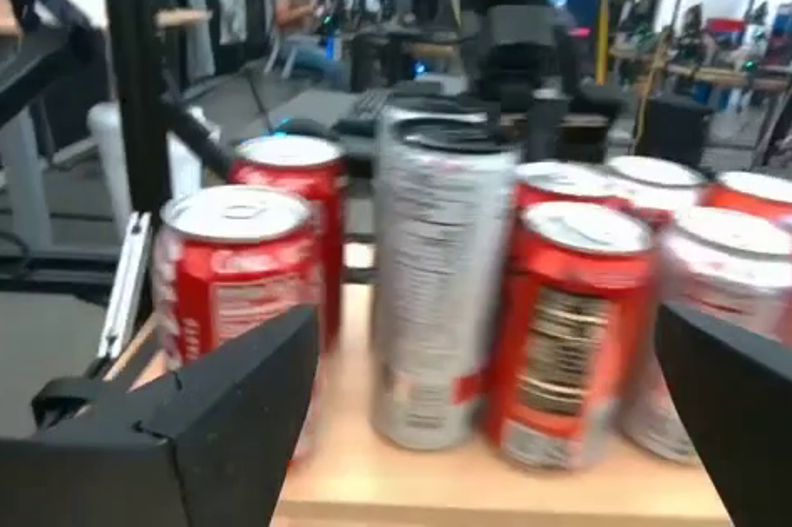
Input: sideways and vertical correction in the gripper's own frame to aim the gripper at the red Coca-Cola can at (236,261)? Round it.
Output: left 3 in, down 1 in
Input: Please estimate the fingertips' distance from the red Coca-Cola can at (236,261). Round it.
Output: about 5 in
